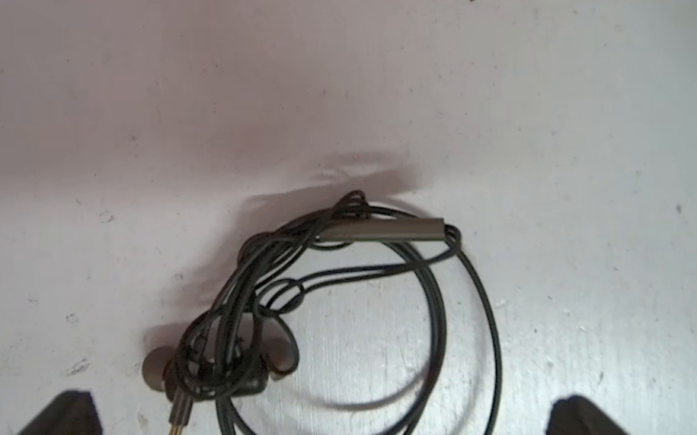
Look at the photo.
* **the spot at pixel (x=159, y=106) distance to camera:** 15.6 centimetres.
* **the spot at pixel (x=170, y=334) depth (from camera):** 17.2 centimetres.
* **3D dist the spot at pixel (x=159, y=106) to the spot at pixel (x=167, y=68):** 1.2 centimetres.
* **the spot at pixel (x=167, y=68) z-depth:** 15.4 centimetres.
